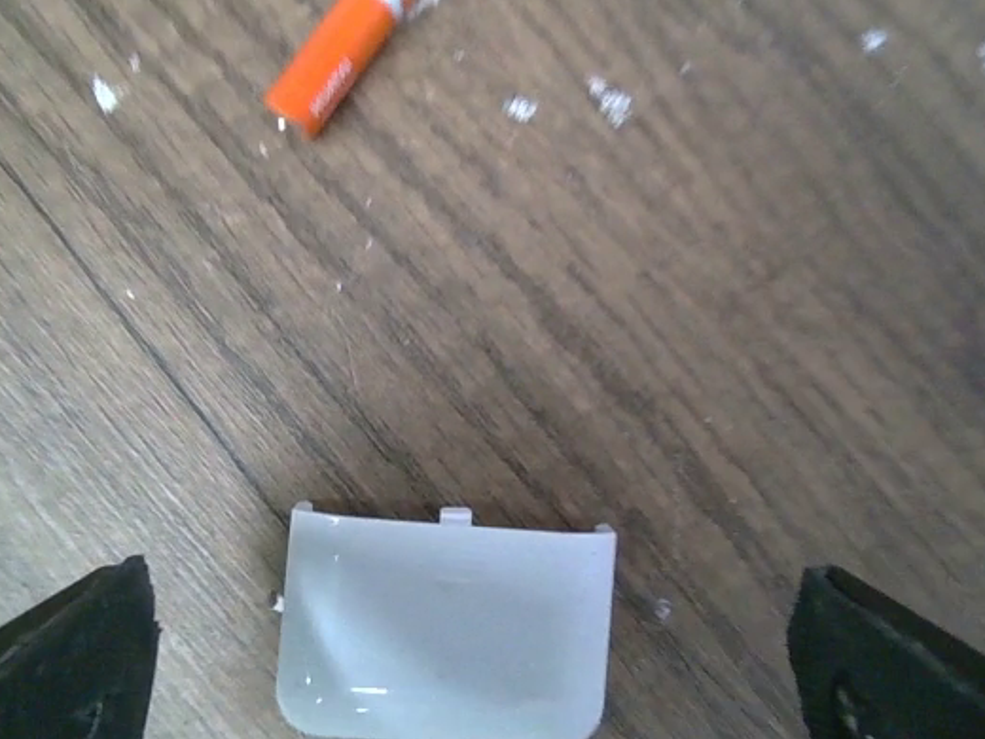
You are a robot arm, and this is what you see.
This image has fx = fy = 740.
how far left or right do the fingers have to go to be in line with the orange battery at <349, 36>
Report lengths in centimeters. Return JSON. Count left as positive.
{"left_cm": 2.6}

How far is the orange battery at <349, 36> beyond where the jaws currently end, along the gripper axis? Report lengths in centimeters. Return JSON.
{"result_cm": 6.3}

